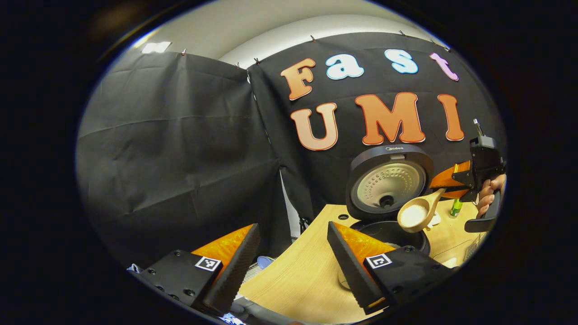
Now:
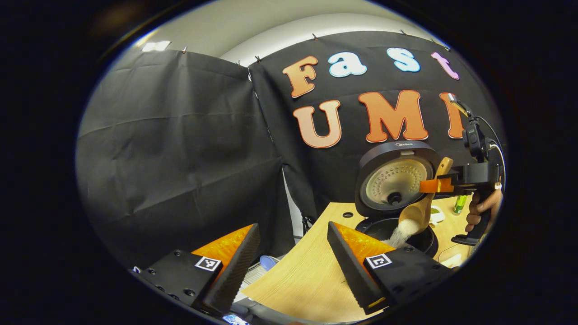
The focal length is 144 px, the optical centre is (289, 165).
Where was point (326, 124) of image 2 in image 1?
[323, 127]
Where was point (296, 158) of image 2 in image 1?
[293, 160]
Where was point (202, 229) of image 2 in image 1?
[199, 229]
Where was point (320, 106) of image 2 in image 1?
[317, 109]
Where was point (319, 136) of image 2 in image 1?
[316, 138]
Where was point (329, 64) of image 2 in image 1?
[327, 66]
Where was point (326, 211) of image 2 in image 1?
[322, 212]
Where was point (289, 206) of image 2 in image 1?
[286, 207]
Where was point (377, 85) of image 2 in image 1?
[374, 87]
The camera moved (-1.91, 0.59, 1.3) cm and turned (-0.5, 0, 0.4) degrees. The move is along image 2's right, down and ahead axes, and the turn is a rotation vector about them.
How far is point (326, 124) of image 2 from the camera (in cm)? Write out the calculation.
Same point in image 1: (323, 127)
Lens distortion: too large to triangulate
Depth ~ 81.7 cm
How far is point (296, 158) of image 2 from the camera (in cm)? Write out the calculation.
Same point in image 1: (293, 160)
Lens distortion: small
With the camera's turn undone = (293, 160) rotated by (0.5, 0, -0.4) degrees = (293, 159)
Shift in x = 293 - 296 = -3 px, too small to triangulate
Depth ~ 104.9 cm
